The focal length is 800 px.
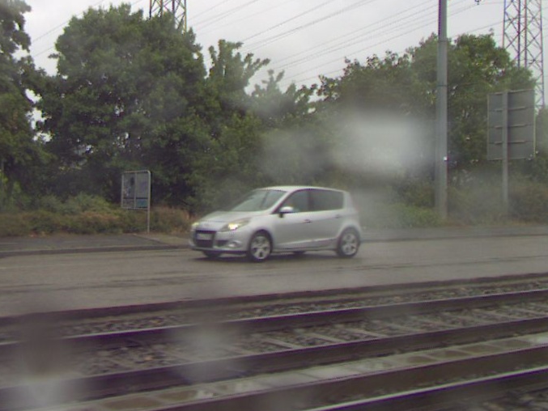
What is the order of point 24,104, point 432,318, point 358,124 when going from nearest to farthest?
point 432,318 → point 24,104 → point 358,124

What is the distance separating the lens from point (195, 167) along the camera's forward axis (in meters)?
29.0

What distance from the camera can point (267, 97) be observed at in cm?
3593

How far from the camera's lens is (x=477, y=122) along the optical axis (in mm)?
46428

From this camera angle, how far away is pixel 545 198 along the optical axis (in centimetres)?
4185

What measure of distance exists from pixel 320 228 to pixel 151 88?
1227cm

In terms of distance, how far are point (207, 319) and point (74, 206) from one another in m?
16.3

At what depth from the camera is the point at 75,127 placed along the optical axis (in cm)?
2878

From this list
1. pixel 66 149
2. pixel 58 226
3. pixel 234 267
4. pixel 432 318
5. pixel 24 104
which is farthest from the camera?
pixel 66 149

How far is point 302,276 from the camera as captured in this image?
539 inches

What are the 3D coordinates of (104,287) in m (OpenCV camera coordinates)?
(-2.40, 1.15, 11.31)

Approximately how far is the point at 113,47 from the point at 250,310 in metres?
22.4

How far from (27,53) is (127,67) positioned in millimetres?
3959

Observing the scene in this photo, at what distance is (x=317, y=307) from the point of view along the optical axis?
1007cm

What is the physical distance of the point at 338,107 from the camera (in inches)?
1807

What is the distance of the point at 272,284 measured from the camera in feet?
41.0

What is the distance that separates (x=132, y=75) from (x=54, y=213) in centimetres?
848

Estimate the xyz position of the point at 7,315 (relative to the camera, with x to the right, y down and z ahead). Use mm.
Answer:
(-2773, 1127, 8077)

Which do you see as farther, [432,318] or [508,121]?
[508,121]

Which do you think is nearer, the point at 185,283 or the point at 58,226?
the point at 185,283

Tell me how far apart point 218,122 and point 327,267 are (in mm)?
19306

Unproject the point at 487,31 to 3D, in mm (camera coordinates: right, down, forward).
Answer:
(12405, -10142, 52165)

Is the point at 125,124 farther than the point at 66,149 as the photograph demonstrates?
No
